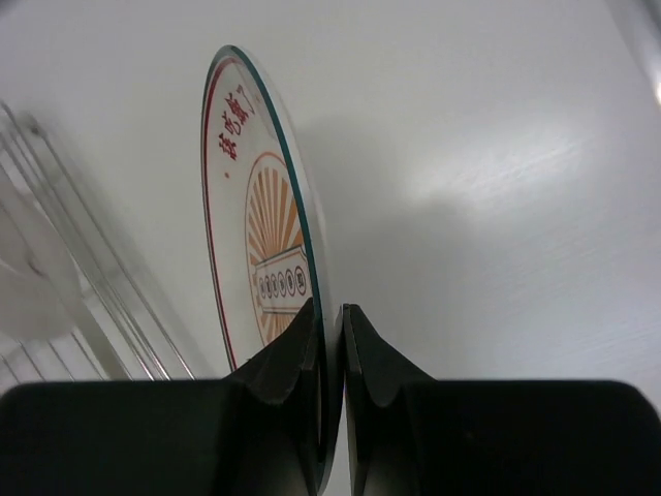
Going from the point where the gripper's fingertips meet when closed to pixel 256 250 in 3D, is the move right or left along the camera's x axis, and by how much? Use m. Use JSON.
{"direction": "left", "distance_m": 0.043}

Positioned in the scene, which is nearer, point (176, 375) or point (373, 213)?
point (373, 213)

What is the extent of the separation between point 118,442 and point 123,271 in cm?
40.6

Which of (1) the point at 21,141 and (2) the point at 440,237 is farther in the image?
(1) the point at 21,141

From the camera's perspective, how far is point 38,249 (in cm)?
30.2

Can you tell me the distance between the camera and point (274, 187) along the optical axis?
0.641 feet

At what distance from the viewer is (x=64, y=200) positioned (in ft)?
1.318

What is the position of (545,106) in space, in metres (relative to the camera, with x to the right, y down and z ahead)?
(0.152, -0.107, 0.294)

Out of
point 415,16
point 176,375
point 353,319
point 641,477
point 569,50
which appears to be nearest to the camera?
point 641,477

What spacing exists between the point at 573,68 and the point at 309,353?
0.993 ft

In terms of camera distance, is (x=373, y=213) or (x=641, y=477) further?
(x=373, y=213)

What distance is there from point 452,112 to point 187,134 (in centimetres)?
23.0

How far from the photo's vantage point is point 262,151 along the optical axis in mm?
191

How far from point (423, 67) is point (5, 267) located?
334mm

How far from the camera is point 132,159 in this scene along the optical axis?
14.95 inches

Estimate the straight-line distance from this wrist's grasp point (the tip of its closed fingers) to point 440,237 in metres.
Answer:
0.193

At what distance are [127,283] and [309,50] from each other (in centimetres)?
27.5

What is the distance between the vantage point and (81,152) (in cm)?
39.2

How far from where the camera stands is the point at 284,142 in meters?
0.115

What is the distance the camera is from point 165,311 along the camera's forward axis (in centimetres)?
38.5

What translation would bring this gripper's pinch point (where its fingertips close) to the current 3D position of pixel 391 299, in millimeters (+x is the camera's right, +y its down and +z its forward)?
(47, 16, 184)

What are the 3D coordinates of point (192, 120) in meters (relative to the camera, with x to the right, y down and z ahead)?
(-0.130, -0.119, 0.362)

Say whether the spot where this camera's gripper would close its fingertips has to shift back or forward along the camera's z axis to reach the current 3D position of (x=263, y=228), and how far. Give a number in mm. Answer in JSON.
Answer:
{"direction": "forward", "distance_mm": 66}

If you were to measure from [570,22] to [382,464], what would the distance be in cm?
34.0

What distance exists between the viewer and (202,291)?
374 mm

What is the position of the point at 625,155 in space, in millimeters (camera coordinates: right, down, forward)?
(203, -69, 284)

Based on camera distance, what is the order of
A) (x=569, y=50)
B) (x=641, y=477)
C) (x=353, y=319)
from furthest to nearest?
(x=569, y=50)
(x=353, y=319)
(x=641, y=477)
